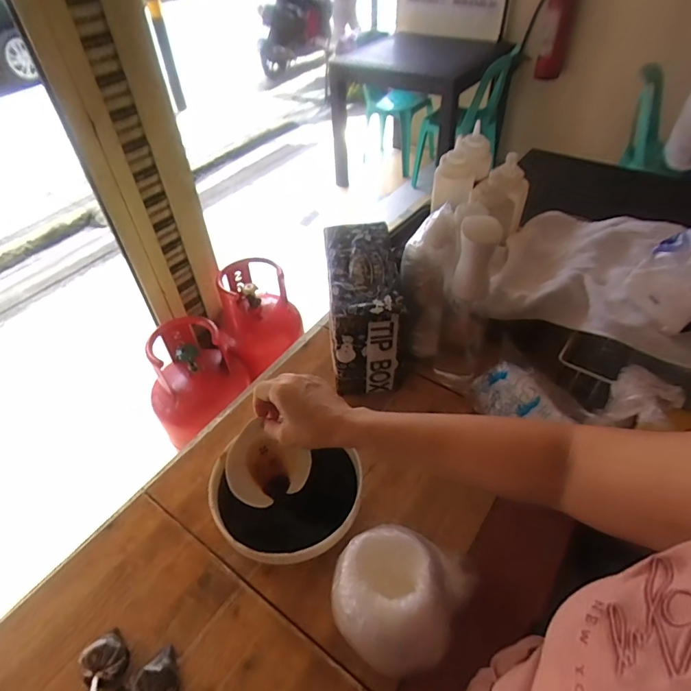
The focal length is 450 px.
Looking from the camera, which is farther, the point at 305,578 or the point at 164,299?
the point at 164,299

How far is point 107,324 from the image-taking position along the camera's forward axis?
2207mm

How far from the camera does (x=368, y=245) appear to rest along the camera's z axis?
0.72 meters

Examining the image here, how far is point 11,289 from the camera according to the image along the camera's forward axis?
2377 millimetres

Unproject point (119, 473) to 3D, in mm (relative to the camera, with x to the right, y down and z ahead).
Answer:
(-1112, 630, 2233)

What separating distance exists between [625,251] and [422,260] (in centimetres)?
32.5

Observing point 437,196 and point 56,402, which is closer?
point 437,196

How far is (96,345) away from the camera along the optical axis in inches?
85.83

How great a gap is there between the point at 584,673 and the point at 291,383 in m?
0.34

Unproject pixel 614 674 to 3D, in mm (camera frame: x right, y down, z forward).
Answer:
(124, 151, 209)

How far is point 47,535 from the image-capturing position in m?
1.97

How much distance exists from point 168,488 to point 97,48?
2.970 feet

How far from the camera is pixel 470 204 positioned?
744 mm

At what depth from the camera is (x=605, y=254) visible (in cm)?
68.6

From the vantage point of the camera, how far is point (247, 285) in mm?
1434

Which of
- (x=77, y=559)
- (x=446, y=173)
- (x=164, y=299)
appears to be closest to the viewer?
(x=77, y=559)

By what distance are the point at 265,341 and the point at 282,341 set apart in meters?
0.06

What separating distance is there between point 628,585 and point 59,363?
237.5 cm

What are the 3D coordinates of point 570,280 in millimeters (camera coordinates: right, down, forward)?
(324, -95, 655)

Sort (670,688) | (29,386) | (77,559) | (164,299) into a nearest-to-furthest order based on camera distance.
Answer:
(670,688)
(77,559)
(164,299)
(29,386)

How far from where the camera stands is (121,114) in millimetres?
1030

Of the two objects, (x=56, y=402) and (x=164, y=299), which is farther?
(x=56, y=402)

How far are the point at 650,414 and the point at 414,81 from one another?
223.4cm
